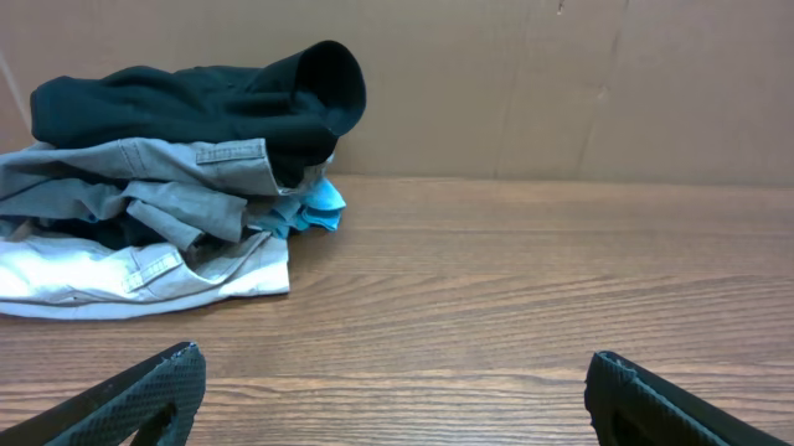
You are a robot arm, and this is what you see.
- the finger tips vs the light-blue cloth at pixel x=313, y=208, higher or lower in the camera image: lower
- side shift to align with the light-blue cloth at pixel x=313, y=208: left by 3.9 in
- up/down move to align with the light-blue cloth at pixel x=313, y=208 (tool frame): down by 4.6 in
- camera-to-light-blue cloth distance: 18.4 in
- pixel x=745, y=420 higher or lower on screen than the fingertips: lower
